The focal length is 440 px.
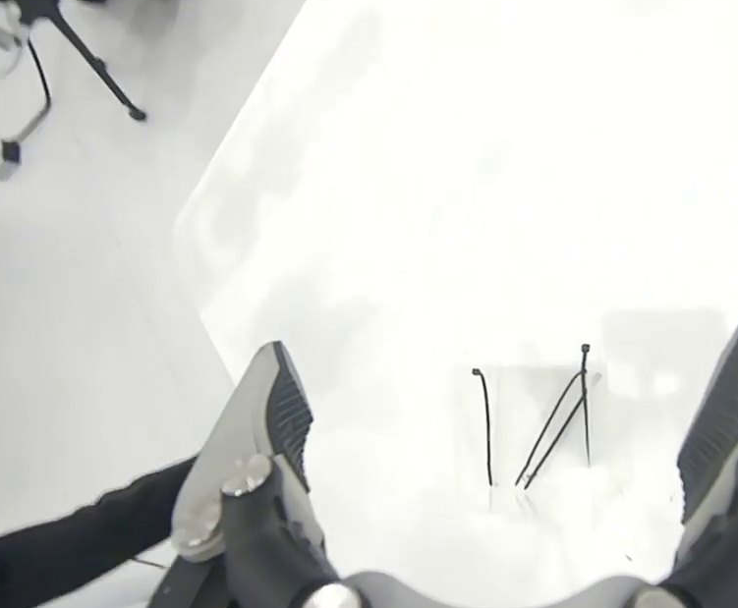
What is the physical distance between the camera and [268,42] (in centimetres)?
173.2

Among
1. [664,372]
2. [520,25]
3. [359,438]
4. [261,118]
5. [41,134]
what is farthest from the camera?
[41,134]

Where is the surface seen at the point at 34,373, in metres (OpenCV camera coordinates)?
(-1.522, 0.349, 2.709)

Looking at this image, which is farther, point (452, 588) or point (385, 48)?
point (385, 48)

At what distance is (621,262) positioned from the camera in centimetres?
24.6

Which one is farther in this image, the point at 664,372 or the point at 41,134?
the point at 41,134

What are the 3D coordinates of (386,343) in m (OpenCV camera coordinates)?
(0.020, 0.034, 0.380)

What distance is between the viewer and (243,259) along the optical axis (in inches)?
20.16

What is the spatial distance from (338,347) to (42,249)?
282.4 centimetres

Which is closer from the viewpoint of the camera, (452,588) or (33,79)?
(452,588)

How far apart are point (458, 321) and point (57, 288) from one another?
274.6 centimetres

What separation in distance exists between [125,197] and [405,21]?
85.99 inches

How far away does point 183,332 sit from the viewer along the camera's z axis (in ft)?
6.461

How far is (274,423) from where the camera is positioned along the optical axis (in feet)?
0.340

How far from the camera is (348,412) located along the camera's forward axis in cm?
40.2

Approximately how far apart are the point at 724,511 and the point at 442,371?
28.3 cm

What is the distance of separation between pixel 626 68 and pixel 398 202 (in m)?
0.201

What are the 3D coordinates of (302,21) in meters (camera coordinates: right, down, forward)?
(-0.057, -0.282, 0.484)

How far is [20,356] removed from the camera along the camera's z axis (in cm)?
283.1

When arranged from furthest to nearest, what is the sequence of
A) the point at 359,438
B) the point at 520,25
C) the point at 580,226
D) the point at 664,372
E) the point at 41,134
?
the point at 41,134 > the point at 359,438 > the point at 520,25 > the point at 580,226 > the point at 664,372

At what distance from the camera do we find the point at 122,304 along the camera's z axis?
226.3 centimetres

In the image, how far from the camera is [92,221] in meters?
2.483

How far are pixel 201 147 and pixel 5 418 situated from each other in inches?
73.81
